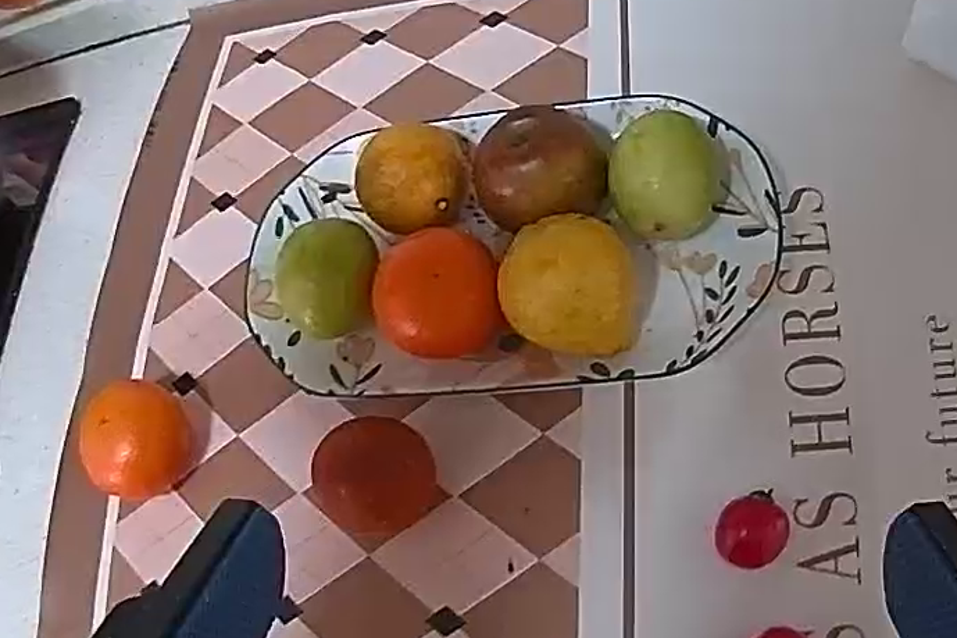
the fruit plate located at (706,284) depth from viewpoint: 41.3 centimeters
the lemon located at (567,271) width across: 5.9 centimeters
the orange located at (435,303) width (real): 5.7 centimeters
